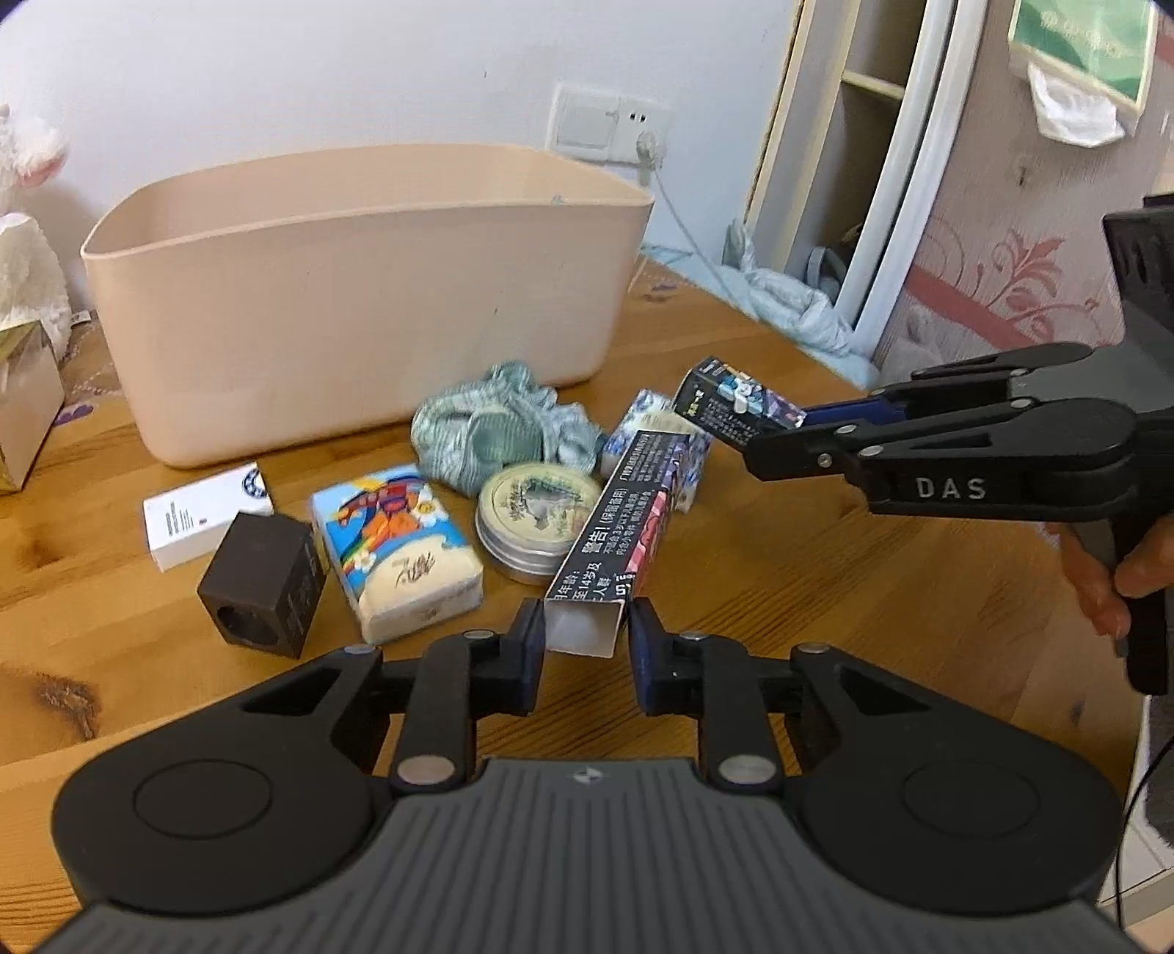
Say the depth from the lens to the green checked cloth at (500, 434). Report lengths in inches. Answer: The depth is 9.1in.
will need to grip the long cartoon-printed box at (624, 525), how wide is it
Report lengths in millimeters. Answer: Around 23mm across.
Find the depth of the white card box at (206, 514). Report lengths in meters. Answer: About 0.186m.
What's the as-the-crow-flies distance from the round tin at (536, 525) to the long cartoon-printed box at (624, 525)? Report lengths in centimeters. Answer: roughly 5.0cm
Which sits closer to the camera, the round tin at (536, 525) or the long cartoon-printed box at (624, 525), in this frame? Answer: The long cartoon-printed box is nearer the lens.
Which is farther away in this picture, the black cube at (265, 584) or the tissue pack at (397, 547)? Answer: The tissue pack is farther.
